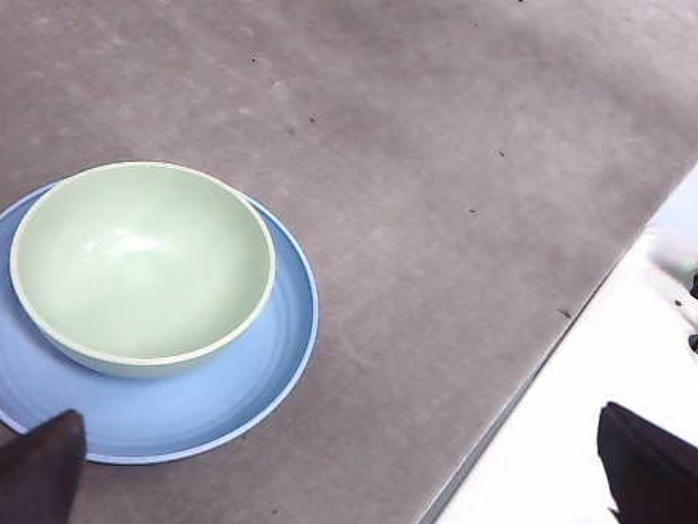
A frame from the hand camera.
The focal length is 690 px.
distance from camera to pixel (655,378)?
48.0 centimeters.
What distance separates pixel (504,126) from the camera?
61.3 centimeters.
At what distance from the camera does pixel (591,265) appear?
53.2 centimeters.
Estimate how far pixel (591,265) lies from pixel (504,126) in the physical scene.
15.5 centimeters.
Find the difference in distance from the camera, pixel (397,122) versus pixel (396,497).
19.6 centimeters.
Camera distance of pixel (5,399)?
36.0 centimeters.
